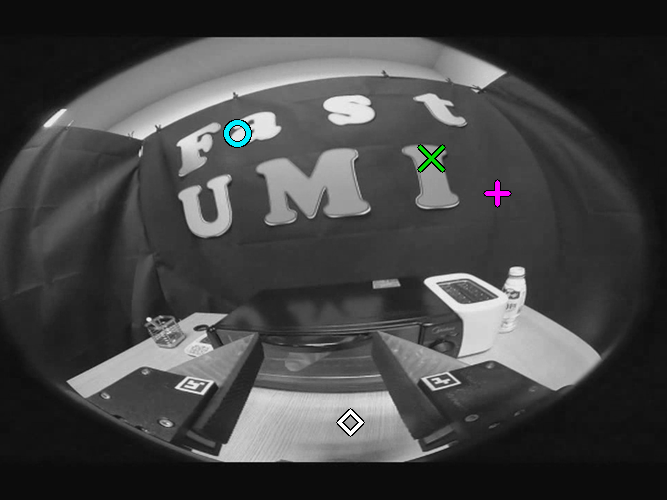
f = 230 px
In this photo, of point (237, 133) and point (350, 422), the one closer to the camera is point (350, 422).
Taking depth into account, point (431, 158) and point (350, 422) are 35in apart.
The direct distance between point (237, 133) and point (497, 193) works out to 42in.
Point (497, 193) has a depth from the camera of 27in.
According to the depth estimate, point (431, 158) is 28in from the camera.
